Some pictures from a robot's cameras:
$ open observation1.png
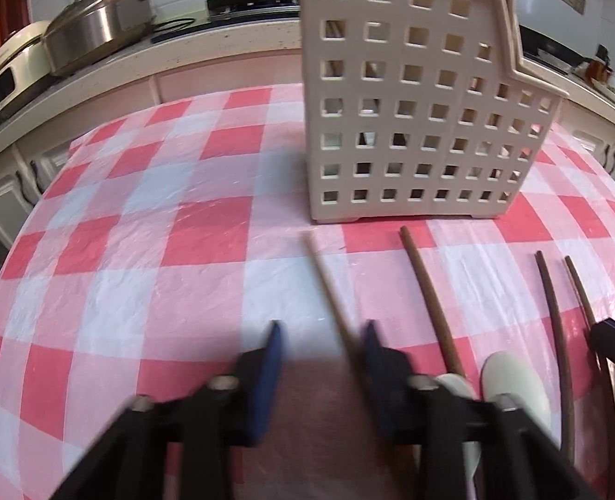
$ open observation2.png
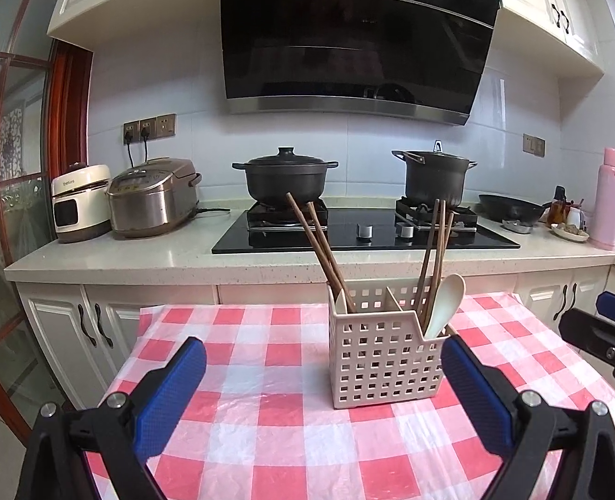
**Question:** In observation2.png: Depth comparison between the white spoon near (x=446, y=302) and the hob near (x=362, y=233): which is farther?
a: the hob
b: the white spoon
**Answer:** a

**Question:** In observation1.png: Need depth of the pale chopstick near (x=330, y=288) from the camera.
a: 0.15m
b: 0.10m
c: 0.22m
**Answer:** a

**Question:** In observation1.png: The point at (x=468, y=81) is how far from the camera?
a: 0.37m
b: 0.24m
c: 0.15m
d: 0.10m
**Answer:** d

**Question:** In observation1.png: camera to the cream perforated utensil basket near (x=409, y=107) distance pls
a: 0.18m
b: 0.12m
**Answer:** b

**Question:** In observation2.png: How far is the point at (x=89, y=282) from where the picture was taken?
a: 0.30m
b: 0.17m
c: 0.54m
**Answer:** c

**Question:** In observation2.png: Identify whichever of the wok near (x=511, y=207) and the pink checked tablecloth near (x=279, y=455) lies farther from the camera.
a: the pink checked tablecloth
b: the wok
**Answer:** b

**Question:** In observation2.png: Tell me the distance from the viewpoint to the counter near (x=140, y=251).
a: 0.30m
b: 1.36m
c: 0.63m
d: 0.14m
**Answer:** c

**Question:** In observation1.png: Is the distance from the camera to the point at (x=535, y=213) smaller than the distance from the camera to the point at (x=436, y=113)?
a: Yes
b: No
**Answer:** b

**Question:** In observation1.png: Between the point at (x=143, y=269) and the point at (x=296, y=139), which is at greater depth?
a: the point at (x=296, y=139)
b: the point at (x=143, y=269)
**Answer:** a

